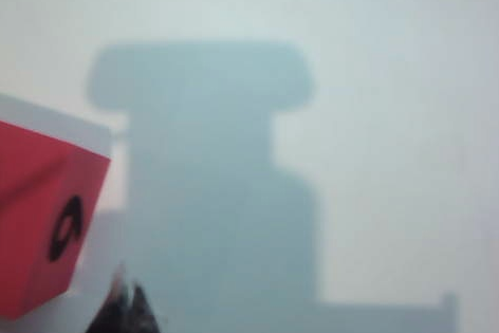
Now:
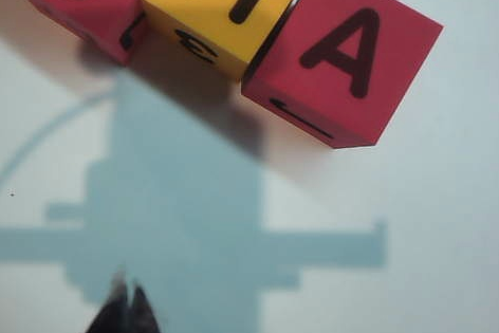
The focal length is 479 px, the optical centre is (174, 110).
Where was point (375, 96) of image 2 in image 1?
[0, 257]
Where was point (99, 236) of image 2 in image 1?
out of view
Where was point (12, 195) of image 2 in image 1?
out of view
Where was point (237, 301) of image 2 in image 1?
out of view
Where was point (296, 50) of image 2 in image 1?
out of view
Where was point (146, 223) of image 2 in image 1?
out of view
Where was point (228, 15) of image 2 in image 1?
out of view
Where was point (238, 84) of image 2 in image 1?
out of view
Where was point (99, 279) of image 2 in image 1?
out of view
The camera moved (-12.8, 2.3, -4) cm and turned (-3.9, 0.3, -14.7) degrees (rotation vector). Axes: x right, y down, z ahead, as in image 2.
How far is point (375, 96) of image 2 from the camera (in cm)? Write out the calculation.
In image 1: (0, 257)
Lens distortion: small
With the camera's turn undone = (0, 257) rotated by (3.9, -0.3, 14.7) degrees = (-27, 174)
Parallax in x = -27 - 375 = -402 px
Pixels from centre = -27 - 174 = -201 px
Depth = (focal length * move right - pixels from centre * move ahead) / parallax = (479 * (-12.8) - (-201) * (-4)) / (-402) = (-6131.2 - 804) / (-402) = -6935.2 / (-402) = 17.3 cm
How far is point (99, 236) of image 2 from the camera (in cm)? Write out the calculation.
In image 1: out of view, so can't triangulate
Depth: about 22.3 cm
